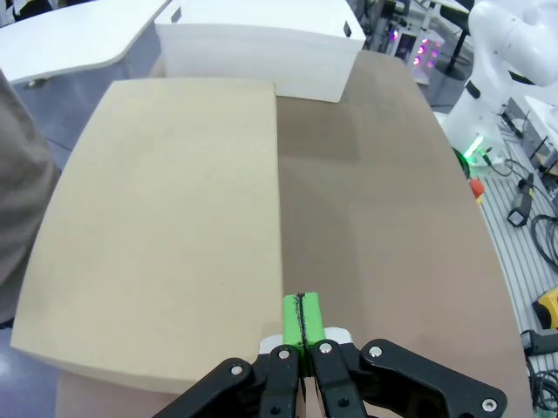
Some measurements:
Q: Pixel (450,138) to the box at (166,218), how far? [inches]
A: 28.8 inches
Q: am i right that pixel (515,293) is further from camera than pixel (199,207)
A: yes
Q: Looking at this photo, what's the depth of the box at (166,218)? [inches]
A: 9.5 inches
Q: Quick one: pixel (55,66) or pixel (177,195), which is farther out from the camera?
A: pixel (55,66)
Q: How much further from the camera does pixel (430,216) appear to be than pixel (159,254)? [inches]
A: 8.6 inches
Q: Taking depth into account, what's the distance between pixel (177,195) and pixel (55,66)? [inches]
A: 27.4 inches
